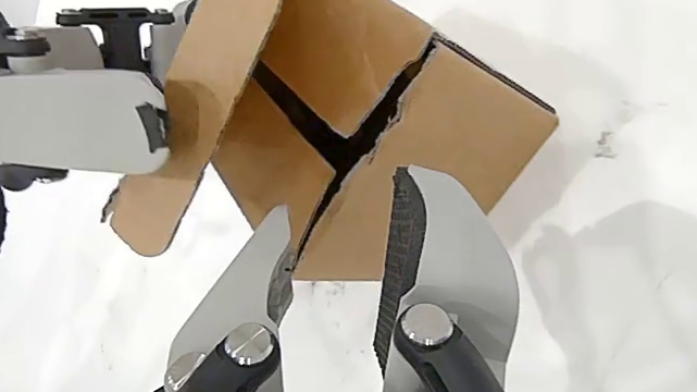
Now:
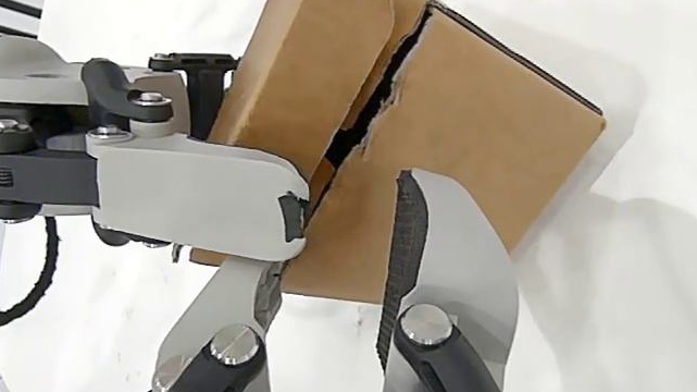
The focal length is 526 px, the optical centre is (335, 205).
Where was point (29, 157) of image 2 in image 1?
moved
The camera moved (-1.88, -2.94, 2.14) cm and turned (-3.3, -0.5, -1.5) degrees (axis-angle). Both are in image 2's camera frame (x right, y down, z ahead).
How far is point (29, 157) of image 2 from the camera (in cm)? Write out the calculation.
In image 1: it moved, so can't triangulate
Depth by eye ≈ 11.6 cm
